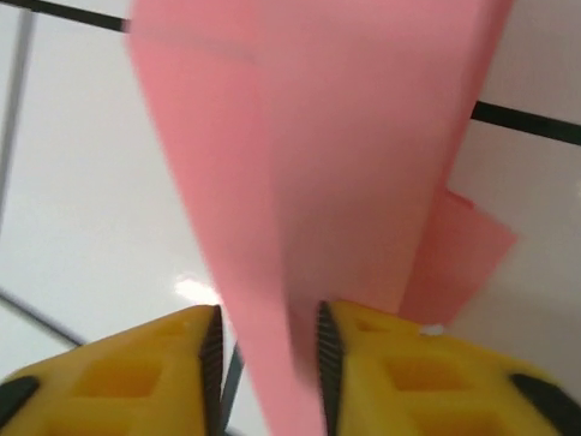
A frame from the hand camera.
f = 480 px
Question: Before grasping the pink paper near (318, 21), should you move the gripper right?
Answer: Yes

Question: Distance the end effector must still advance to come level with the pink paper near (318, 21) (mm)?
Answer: 46

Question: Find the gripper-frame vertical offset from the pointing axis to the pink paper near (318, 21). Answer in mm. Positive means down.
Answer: -50

